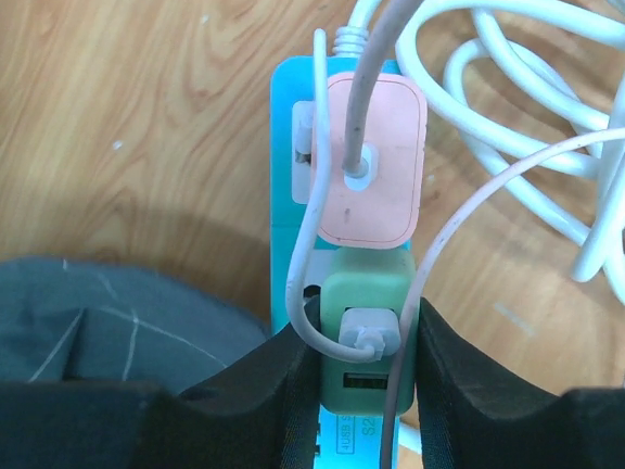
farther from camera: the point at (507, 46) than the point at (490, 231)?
No
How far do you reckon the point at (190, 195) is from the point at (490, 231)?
About 12.9 centimetres, straight-line.
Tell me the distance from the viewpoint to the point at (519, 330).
18.9 centimetres, roughly.
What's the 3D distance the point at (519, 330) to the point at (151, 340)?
That's roughly 16.6 centimetres.
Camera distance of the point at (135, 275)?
Its depth is about 20.9 centimetres.
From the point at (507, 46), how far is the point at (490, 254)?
Close to 7.9 centimetres.
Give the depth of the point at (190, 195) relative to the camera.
About 21.2 centimetres.
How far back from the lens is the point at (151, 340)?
Maybe 22.7 centimetres.
